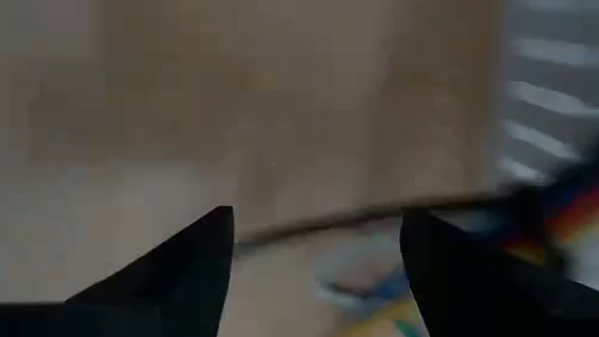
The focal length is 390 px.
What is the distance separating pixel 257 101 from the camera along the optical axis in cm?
13.5

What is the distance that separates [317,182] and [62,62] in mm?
97

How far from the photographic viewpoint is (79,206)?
0.13 m

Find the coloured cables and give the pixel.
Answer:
[598,195]

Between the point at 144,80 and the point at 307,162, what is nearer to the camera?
the point at 144,80

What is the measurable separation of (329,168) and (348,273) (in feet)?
0.18

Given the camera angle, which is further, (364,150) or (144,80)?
(364,150)

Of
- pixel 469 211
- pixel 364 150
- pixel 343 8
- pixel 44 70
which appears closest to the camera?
pixel 44 70

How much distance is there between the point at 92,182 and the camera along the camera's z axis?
0.13m

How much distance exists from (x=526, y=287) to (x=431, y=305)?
0.03 meters

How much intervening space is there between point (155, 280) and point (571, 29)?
0.620ft

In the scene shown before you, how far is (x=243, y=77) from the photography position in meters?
0.13

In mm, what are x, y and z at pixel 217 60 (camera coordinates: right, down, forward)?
(-27, -36, 125)

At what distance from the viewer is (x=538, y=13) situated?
6.19 inches

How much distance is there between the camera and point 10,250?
12.8 cm

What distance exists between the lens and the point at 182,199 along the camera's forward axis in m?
0.14

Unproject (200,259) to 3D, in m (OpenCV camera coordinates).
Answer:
(-0.019, 0.017, 0.075)

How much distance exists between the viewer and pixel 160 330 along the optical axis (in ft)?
0.19
